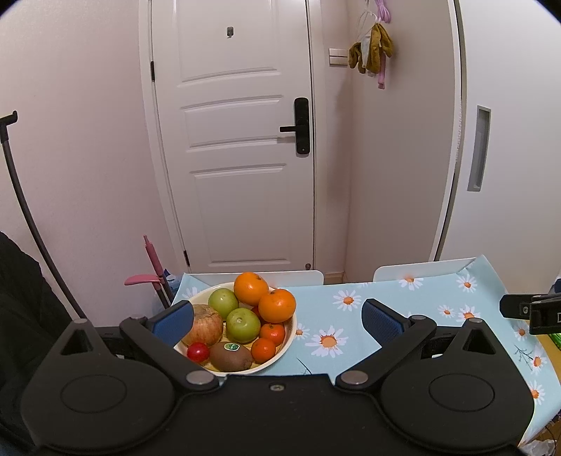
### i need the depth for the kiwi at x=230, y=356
About 0.325m

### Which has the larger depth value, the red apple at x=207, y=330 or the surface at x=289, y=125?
The surface at x=289, y=125

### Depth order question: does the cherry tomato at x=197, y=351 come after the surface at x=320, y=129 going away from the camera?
No

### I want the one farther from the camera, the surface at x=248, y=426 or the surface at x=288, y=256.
The surface at x=288, y=256

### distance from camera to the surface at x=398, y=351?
About 0.070m

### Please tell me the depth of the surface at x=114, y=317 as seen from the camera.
About 0.845m

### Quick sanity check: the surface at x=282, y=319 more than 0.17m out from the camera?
Yes

